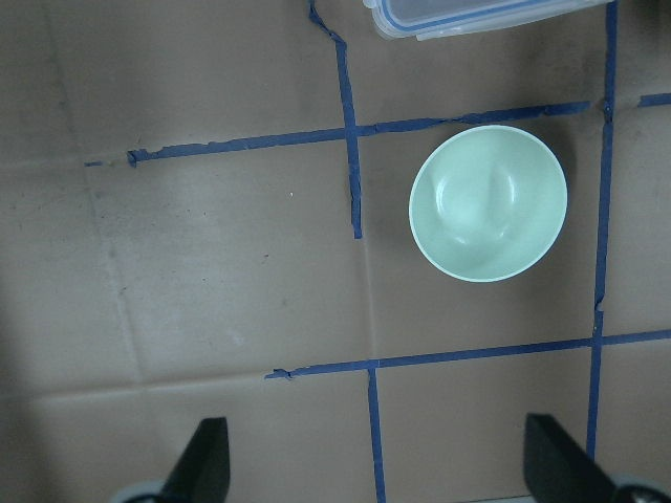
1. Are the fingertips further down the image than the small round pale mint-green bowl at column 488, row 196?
Yes.
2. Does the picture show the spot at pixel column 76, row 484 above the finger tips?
No.
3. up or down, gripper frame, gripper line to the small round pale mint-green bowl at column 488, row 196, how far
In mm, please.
Up: 82 mm.
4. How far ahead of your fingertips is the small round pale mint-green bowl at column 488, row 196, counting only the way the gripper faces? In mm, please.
306 mm.
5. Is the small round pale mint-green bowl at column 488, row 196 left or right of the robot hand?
Right.
